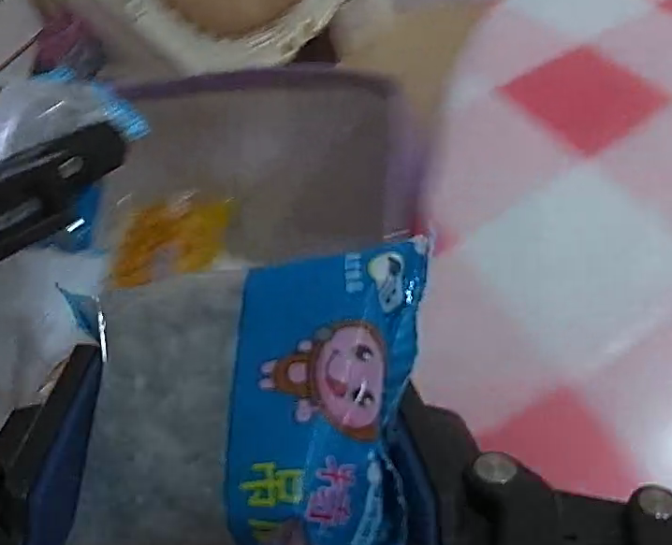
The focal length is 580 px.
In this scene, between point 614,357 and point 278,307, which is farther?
point 614,357

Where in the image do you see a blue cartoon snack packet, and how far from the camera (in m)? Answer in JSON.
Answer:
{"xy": [255, 424], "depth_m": 0.097}

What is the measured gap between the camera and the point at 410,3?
1.206 metres

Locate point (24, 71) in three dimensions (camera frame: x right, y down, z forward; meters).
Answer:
(-1.210, -0.786, 1.926)

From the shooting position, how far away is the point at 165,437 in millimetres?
97

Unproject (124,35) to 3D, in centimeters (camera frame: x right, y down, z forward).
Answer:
(-20.1, -23.0, 49.7)

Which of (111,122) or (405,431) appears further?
(111,122)

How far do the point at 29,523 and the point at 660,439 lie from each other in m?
0.133

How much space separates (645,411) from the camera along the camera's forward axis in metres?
0.126

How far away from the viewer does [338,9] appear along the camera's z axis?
760 millimetres

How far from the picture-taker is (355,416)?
9.6 centimetres

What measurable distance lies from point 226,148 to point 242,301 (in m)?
0.229

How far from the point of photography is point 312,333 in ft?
0.329

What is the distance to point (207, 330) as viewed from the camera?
10.2 cm

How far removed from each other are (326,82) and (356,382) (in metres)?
0.200

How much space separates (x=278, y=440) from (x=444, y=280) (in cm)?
8.6

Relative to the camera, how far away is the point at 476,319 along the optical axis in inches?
6.13

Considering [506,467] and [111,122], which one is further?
[111,122]
